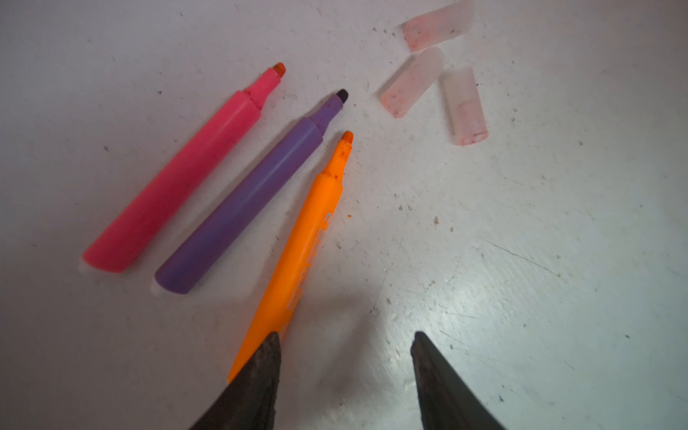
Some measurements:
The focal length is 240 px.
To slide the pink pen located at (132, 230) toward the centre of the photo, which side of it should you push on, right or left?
Left.

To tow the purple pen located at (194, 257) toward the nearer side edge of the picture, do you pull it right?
No.

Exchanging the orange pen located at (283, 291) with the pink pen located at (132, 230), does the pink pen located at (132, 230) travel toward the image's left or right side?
Right.

